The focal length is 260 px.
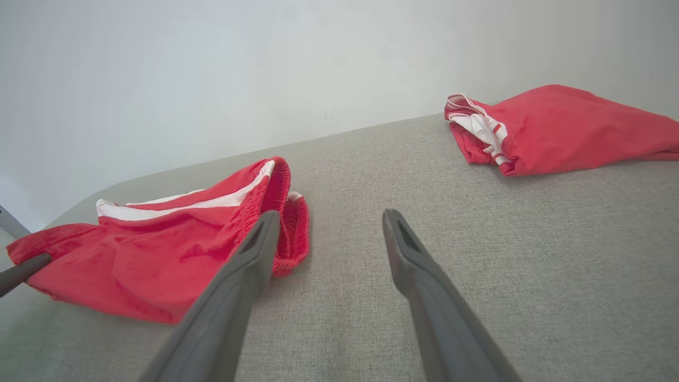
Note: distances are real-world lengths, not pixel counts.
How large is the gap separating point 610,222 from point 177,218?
389 mm

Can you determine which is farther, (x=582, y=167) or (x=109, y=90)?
(x=109, y=90)

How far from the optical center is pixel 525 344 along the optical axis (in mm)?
146

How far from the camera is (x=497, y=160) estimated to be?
24.5 centimetres

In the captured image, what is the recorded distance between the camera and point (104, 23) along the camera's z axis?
54.5 centimetres

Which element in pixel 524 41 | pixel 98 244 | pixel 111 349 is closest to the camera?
pixel 111 349

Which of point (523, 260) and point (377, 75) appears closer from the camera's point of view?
point (523, 260)

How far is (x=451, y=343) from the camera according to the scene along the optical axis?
0.060 m

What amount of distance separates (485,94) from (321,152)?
43.1cm

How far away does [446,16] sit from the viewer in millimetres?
501

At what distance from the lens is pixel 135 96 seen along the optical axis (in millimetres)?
634

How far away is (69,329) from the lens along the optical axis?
23.2 centimetres

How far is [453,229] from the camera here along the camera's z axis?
0.714ft

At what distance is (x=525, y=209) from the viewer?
21.5cm

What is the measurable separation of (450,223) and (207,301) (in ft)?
0.663

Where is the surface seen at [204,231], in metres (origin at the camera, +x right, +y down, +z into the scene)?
(-0.137, 0.018, 0.258)

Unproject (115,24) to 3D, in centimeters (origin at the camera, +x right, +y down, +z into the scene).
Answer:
(-50.8, -42.8, 54.6)

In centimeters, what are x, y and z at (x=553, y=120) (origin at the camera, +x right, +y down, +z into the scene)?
(21.4, -9.3, 25.1)

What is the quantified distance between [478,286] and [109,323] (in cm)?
31.7

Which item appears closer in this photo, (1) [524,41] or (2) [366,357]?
(2) [366,357]

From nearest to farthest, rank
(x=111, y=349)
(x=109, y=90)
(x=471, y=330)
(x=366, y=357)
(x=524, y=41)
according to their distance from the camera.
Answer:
1. (x=471, y=330)
2. (x=366, y=357)
3. (x=111, y=349)
4. (x=524, y=41)
5. (x=109, y=90)

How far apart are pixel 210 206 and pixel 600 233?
0.331m

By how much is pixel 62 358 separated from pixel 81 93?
2.460 ft
